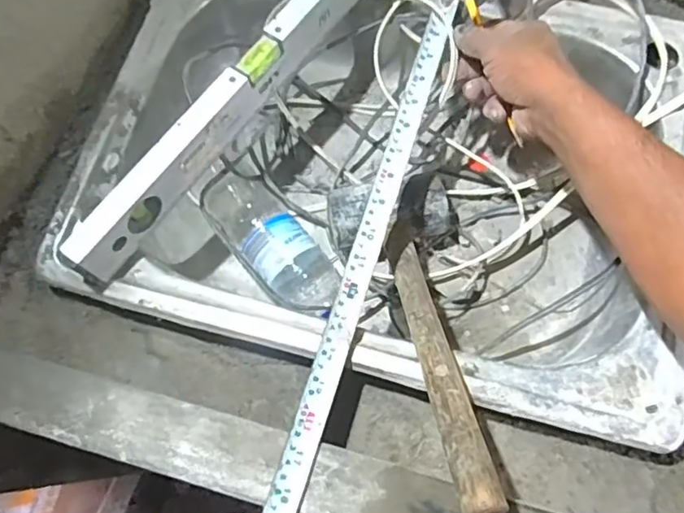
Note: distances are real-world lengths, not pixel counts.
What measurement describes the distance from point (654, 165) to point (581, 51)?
0.787 ft

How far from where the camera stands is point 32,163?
20.84 inches

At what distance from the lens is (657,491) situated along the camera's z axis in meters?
0.460

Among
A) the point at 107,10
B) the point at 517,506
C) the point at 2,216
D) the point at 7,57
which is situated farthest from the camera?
the point at 107,10

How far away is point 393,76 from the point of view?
0.664 m

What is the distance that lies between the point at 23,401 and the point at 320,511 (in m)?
0.244

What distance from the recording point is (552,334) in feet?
1.893

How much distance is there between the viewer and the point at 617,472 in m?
0.465

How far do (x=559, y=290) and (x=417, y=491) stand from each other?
274 millimetres

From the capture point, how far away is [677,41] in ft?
1.781

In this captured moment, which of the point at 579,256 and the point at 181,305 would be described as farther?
the point at 579,256

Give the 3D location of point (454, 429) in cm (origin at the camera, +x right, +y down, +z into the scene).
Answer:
(7.3, 11.3, 38.6)

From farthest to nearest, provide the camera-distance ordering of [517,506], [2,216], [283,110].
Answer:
[283,110], [2,216], [517,506]

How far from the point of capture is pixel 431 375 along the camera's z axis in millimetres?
421

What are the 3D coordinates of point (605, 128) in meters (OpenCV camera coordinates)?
(0.186, -0.091, 0.408)

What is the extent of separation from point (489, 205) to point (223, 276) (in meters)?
0.297

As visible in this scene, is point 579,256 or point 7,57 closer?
point 7,57

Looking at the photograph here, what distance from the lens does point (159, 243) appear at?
60.3cm

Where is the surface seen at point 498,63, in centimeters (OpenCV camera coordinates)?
(12.8, -15.8, 46.7)

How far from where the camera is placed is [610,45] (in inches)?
21.82

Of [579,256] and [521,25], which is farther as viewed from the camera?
[579,256]

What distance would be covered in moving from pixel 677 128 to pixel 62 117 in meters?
0.571

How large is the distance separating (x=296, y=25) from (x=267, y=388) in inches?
12.52
